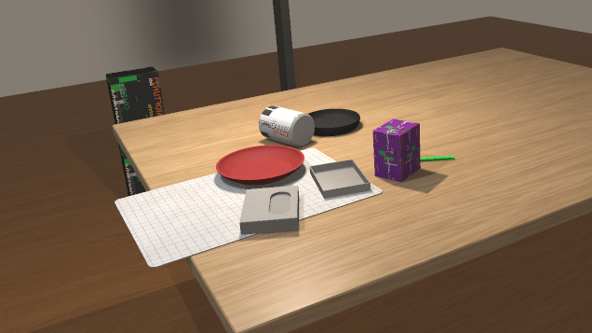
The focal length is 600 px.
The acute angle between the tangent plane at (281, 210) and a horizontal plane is 6°.
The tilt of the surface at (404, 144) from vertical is 0°.
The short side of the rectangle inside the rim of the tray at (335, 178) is 8.3 cm.
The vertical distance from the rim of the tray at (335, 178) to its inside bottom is 1.4 cm.
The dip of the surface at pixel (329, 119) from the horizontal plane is 2°.
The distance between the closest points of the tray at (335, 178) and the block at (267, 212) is 4.0 cm.
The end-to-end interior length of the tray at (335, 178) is 11.4 cm.
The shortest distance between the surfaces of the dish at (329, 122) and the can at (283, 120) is 1.9 cm.
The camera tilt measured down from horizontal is 23°.
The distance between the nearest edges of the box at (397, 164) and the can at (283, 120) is 21.5 cm.
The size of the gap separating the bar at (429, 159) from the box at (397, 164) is 1.3 cm.
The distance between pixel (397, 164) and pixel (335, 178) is 12.3 cm.
